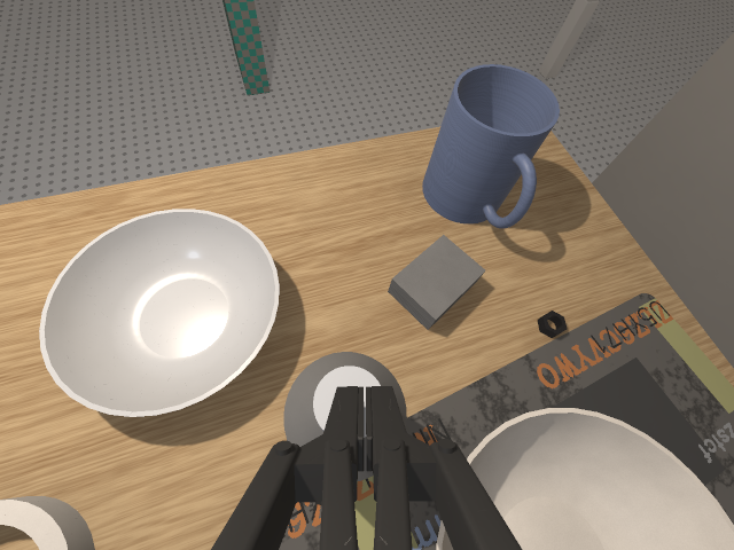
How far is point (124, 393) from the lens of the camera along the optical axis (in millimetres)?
241

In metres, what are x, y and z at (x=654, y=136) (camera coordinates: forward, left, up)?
(0.586, -0.470, 0.226)

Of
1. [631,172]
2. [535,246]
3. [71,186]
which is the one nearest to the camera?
[535,246]

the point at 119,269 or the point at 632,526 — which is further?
the point at 119,269

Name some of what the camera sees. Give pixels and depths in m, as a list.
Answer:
- block (435, 281): 0.297 m
- bowl (158, 313): 0.287 m
- nut (555, 320): 0.314 m
- mug (485, 152): 0.279 m

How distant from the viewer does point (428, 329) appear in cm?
30.2

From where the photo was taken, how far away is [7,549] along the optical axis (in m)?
0.218

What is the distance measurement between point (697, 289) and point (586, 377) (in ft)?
1.509

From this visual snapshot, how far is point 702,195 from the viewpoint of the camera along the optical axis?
0.542 metres

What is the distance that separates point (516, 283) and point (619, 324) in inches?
3.76

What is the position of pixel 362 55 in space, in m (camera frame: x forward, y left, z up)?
(1.705, 0.019, 1.046)

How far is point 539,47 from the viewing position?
6.116 feet

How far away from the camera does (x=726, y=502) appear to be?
262mm

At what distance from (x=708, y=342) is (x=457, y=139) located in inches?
11.47

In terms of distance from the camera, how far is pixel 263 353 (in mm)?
284

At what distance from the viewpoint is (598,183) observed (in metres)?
0.705

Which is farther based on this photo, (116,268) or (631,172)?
(631,172)

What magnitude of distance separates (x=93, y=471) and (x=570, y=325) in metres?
0.381
